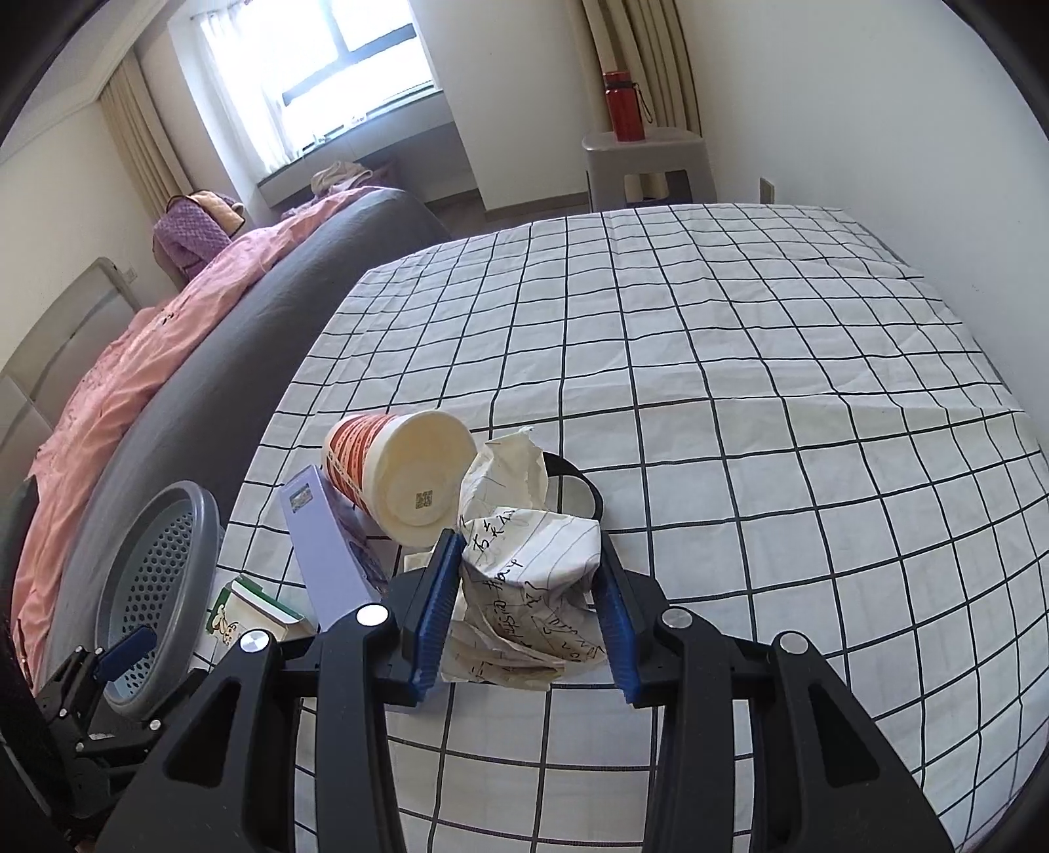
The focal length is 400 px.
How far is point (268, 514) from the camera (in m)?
0.260
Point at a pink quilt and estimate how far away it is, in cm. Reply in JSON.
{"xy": [216, 289], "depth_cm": 59.5}
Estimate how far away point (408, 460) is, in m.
0.187
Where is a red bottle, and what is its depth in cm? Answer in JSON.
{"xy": [628, 125], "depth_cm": 69.3}
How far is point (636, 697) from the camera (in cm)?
6.1
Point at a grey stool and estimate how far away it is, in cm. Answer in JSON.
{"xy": [672, 149], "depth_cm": 65.7}
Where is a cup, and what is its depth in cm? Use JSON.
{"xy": [398, 466], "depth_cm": 18.2}
